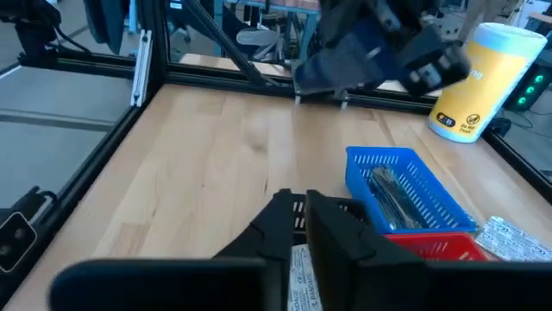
Turned upside down by a half turn, would the image show the blue basket @ [443, 214] in its left half? -> yes
If you had to point to where the blue basket @ [443, 214] isn't, would you point left or right of centre? -> left
Which vertical line of a 3x3 composition grid lies closer to the red basket @ [437, 246]: right or left? -> right
